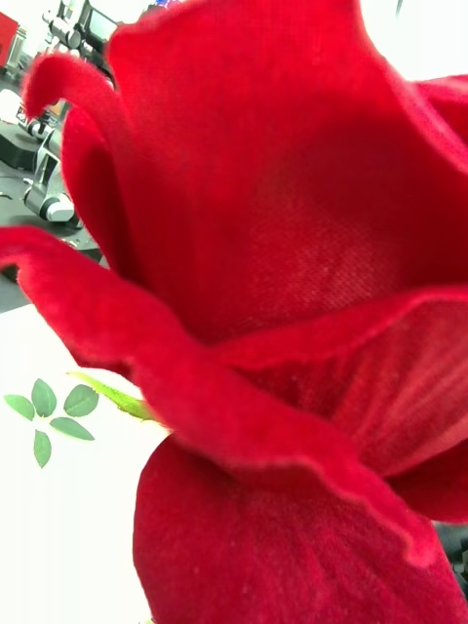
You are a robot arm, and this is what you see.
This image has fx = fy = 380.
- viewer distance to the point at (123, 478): 463 mm
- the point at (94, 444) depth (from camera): 480 mm
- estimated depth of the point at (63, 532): 374 mm
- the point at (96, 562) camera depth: 369 mm
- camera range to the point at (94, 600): 342 mm
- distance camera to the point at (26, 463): 410 mm
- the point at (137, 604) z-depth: 359 mm
